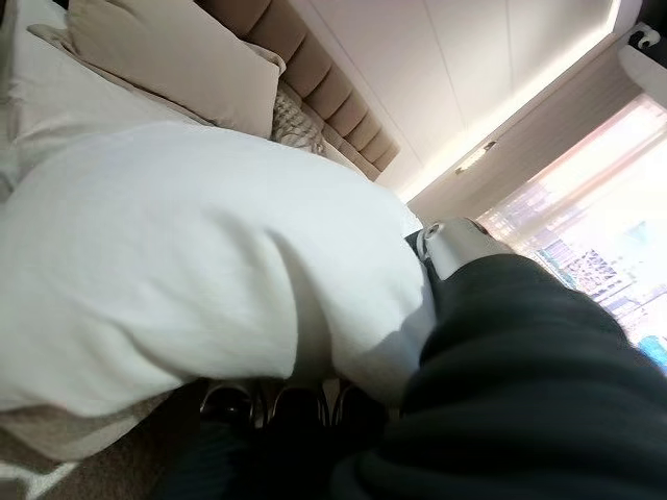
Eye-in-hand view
pixel (227, 122) depth: 39.5 in
